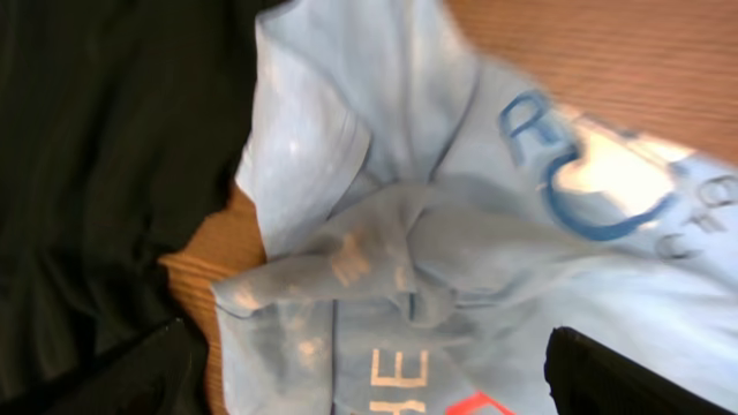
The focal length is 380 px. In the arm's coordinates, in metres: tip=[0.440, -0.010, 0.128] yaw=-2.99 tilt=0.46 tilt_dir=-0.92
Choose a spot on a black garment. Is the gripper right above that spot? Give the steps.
Black garment: at (129, 70)
Spot straight below the gripper: (412, 266)
Offset right in the image ≈ -0.163 m
Offset up in the image ≈ 0.106 m
Image right, in the arm's axes = (cos(yaw), sin(yaw)) = (cos(-2.99), sin(-2.99)) = (-0.989, -0.151)
Image up, in the arm's axes = (-sin(yaw), cos(yaw)) = (0.151, -0.989)
Move = offset right × image right + offset up × image up = -0.163 × (-0.989, -0.151) + 0.106 × (0.151, -0.989) = (0.177, -0.080) m
New position = tip + move = (0.440, -0.010) + (0.177, -0.080) = (0.617, -0.090) m
Distance to move = √(0.177² + (-0.080)²) = 0.194 m
Lined up (within 0.02 m)? 0.194 ≥ 0.02, so no
